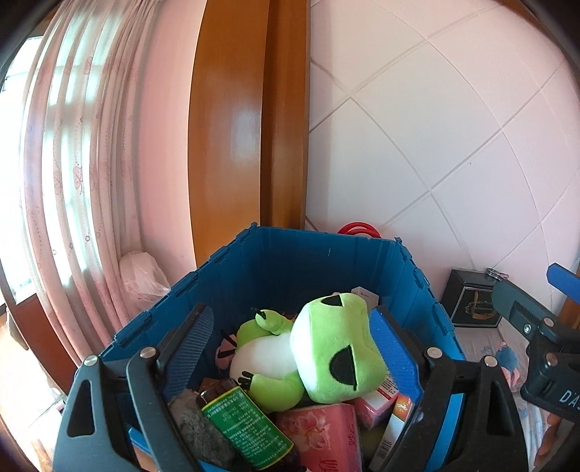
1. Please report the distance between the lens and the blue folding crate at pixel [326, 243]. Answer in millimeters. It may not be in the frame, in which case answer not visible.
Around 564 mm.
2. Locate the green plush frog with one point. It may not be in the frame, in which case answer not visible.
[326, 349]
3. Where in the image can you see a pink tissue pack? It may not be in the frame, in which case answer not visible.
[323, 436]
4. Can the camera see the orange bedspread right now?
No
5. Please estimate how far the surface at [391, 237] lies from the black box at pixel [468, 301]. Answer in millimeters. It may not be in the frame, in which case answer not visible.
~355 mm
